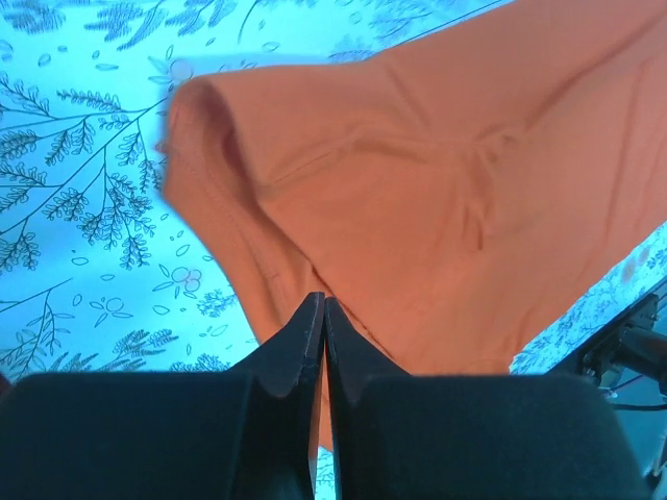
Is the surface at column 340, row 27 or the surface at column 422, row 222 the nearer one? the surface at column 340, row 27
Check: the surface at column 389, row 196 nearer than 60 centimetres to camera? yes
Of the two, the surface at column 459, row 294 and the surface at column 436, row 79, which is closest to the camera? the surface at column 436, row 79
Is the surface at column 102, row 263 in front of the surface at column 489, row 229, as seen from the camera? yes
